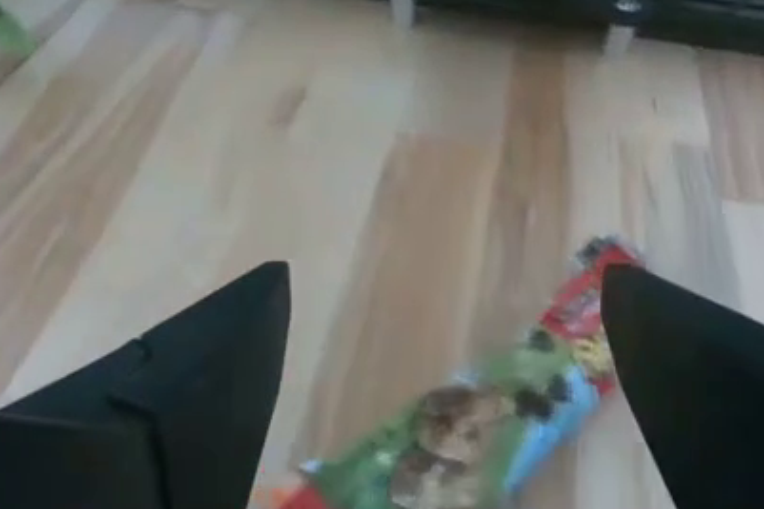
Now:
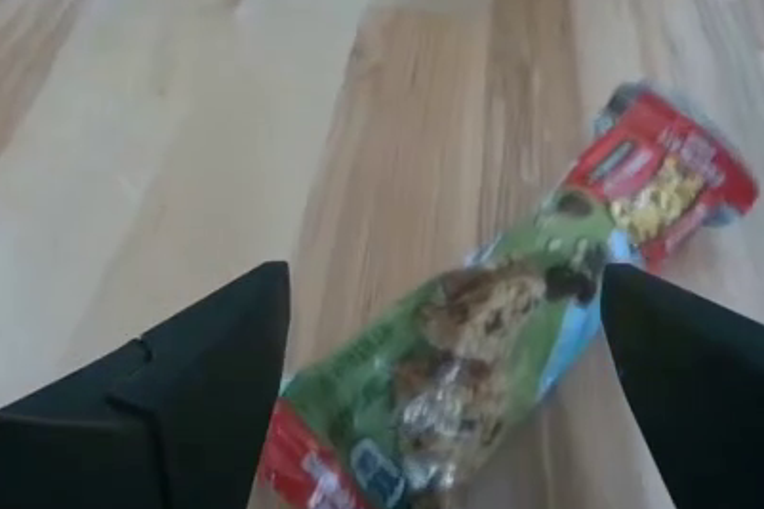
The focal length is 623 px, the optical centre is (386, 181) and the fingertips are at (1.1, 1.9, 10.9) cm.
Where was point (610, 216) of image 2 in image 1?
[570, 353]
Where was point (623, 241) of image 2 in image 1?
[581, 374]
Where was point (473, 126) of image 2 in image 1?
[475, 253]
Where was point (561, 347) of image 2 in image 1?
[523, 458]
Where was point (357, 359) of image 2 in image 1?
[365, 455]
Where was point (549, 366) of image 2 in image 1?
[513, 473]
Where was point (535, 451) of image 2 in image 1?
out of view
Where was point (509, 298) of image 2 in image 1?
[486, 413]
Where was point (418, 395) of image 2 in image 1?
[409, 487]
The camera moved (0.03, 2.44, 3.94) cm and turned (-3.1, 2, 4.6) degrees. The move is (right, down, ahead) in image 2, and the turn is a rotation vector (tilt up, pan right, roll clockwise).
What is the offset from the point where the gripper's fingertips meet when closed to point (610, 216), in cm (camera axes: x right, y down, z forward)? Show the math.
Same point in image 1: (570, 353)
Lens distortion: small
With the camera's turn undone = (570, 353) rotated by (3.1, -2, -4.6) degrees = (556, 302)
Shift in y = 302 - 216 = 86 px
Pixels from centre = 302 - 181 = 121 px
Depth = (focal length * move down - pixels from centre * move ahead) / shift = (623 * 2.44 - 121 * 3.94) / 86 = (1520.12 - 476.74) / 86 = 1043.38 / 86 = 12.1 cm
Right of the camera = (x - centre x) * depth / focal length = (610 - 386) * 12.1 / 623 = 4.4 cm
Down from the camera = (y - centre y) * depth / focal length = (216 - 181) * 12.1 / 623 = 0.7 cm
From the fingertips = (right, down, depth) - fingertips = (4.4, 0.7, 12.1) - (1.1, 1.9, 10.9) = (3.3, -1.2, 1.2) cm
Would the fingertips close on that exact spot? no
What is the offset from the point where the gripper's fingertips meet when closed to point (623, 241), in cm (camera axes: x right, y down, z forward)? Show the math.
Same point in image 1: (581, 374)
Lens distortion: small
With the camera's turn undone = (581, 374) rotated by (3.1, -2, -4.6) degrees = (568, 321)
Shift in y = 321 - 241 = 80 px
Pixels from centre = 321 - 181 = 140 px
Depth = (focal length * move down - pixels from centre * move ahead) / shift = (623 * 2.44 - 140 * 3.94) / 80 = (1520.12 - 551.6) / 80 = 968.52 / 80 = 12.1 cm
Right of the camera = (x - centre x) * depth / focal length = (623 - 386) * 12.1 / 623 = 4.6 cm
Down from the camera = (y - centre y) * depth / focal length = (241 - 181) * 12.1 / 623 = 1.2 cm
From the fingertips = (right, down, depth) - fingertips = (4.6, 1.2, 12.1) - (1.1, 1.9, 10.9) = (3.5, -0.7, 1.2) cm
Would the fingertips close on that exact spot? maybe
